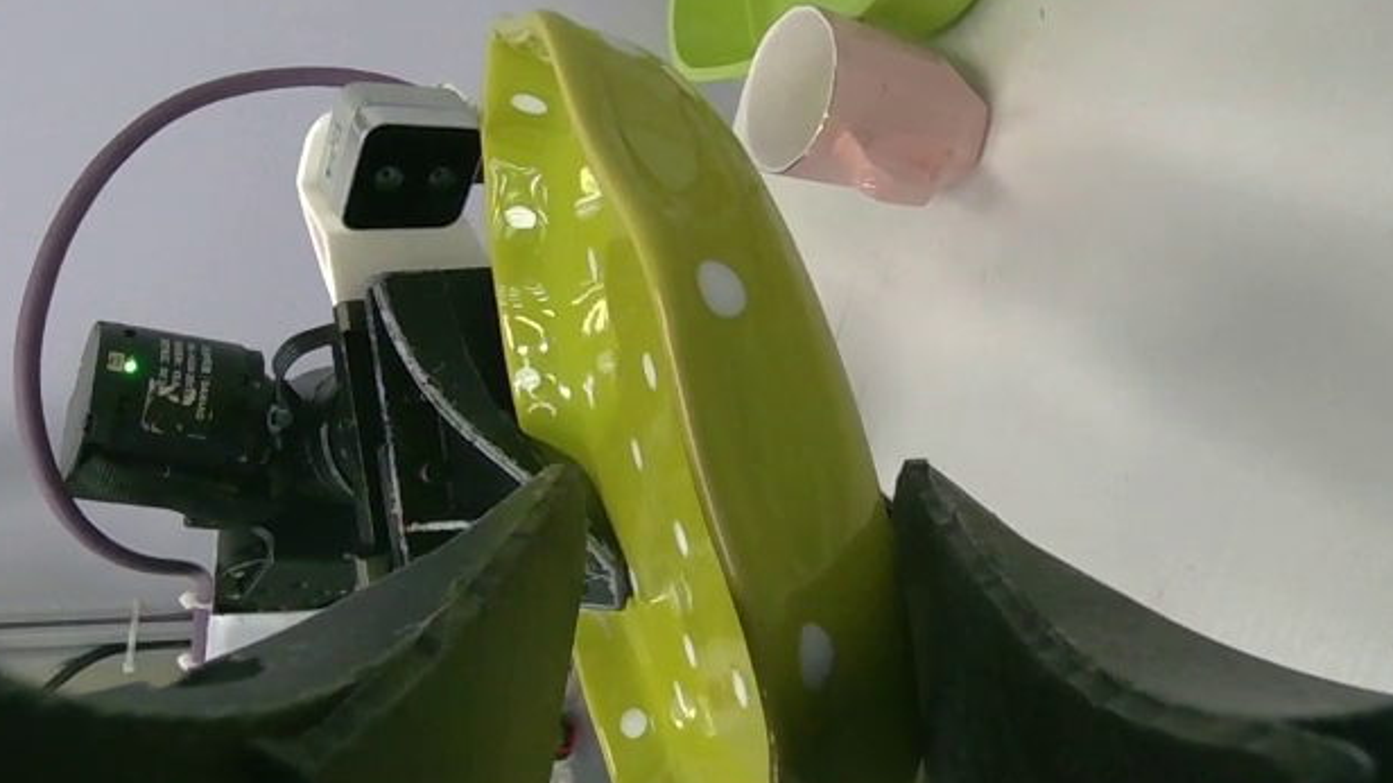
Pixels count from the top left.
[request] For a 0.2 m opening, is the pink mug near (858, 116) narrow enough? True or false?
[reply] true
[request] Next: the pink mug near (858, 116) or the green dotted plate near (679, 379), which is closer to the camera?
[reply] the green dotted plate
[request] what length is the pink mug near (858, 116)
[reply] 0.130 m
